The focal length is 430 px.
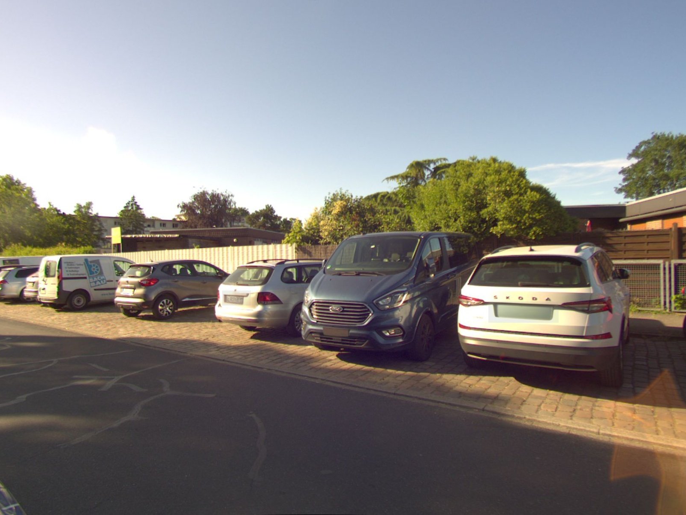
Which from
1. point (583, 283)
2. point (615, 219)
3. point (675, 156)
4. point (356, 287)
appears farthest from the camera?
point (675, 156)

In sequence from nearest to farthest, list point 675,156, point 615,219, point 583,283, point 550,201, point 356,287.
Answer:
point 583,283 → point 356,287 → point 550,201 → point 615,219 → point 675,156

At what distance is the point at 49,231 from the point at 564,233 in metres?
52.8

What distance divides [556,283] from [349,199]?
37.8ft

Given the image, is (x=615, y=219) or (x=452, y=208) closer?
(x=452, y=208)

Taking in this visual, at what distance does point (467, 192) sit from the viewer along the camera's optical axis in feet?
40.9

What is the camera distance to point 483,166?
12.5 m

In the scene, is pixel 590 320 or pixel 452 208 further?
pixel 452 208

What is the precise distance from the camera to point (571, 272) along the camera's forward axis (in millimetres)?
4809

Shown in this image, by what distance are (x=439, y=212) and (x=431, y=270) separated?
6.49 meters

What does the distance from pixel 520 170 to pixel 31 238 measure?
52.7 meters

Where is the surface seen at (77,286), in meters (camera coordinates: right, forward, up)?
(-8.60, 13.32, -0.90)

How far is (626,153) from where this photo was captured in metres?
66.6

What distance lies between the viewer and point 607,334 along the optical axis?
4631 millimetres

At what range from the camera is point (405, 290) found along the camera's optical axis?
622cm

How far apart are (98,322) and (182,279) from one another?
2494mm

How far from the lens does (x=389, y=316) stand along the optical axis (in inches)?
232

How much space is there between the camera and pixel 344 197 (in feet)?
52.2

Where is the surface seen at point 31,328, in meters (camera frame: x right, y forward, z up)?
(-7.67, 10.09, -1.70)

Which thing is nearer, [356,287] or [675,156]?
[356,287]

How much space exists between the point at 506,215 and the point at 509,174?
102 centimetres

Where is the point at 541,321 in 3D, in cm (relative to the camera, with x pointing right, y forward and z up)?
(214, 479, -67)

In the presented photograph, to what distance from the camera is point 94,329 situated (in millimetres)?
9811
